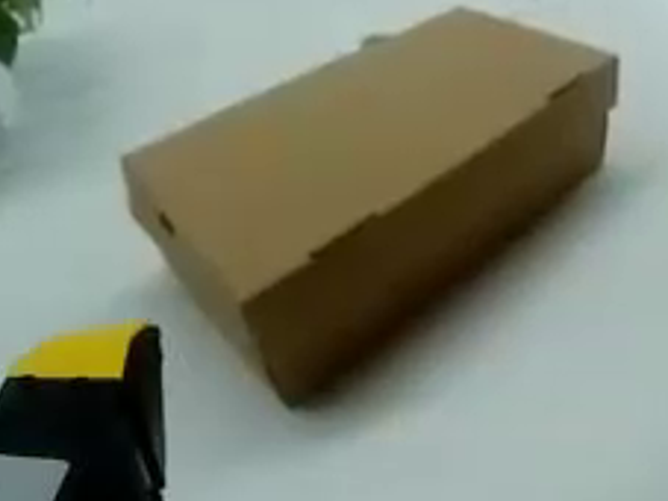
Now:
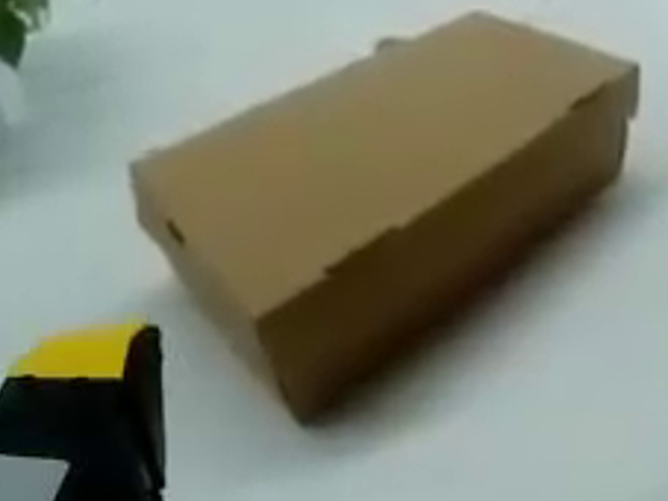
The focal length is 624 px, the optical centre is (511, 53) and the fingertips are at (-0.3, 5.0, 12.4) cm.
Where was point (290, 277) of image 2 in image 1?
[274, 261]
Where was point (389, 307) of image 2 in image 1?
[373, 293]
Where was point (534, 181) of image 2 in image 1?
[512, 170]
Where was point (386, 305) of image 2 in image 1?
[370, 290]
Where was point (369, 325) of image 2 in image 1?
[354, 310]
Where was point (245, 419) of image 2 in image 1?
[235, 403]
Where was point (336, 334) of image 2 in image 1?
[323, 319]
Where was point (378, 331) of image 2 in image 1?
[362, 316]
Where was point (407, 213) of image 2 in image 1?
[387, 200]
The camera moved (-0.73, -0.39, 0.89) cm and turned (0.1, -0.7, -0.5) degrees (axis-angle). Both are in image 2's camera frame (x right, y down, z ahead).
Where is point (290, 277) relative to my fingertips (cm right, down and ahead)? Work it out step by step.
Same point in image 1: (274, 261)
Lens distortion: large, but it has little effect on this depth
Corrected for the turn = (274, 261) rotated by (-0.1, 0.7, 0.5) degrees = (281, 259)
Shift in y = 259 − 277 = -18 px
Pixels from centre = 259 − 53 = 206 px
Depth = (focal length × move down − pixels from centre × move ahead) ÷ shift = (624 × (-0.39) − 206 × 0.89) ÷ (-18) = (-243.36 − 183.34) ÷ (-18) = -426.7 ÷ (-18) = 23.7 cm
Right of the camera ≈ -9.2 cm
Down from the camera ≈ 9.3 cm
From the fingertips = (right, down, depth) − fingertips = (-9.2, 9.3, 23.7) − (-0.3, 5.0, 12.4) = (-8.9, 4.3, 11.3) cm
Is that point where the fingertips would close? no
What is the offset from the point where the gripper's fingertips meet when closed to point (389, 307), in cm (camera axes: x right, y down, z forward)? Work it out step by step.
Same point in image 1: (373, 293)
Lens distortion: too large to triangulate
Estimated depth ≈ 29.0 cm
Right of the camera ≈ -6.1 cm
Down from the camera ≈ 12.7 cm
From the fingertips = (right, down, depth) − fingertips = (-6.1, 12.7, 29.0) − (-0.3, 5.0, 12.4) = (-5.8, 7.7, 16.6) cm
Is that point where the fingertips would close? no
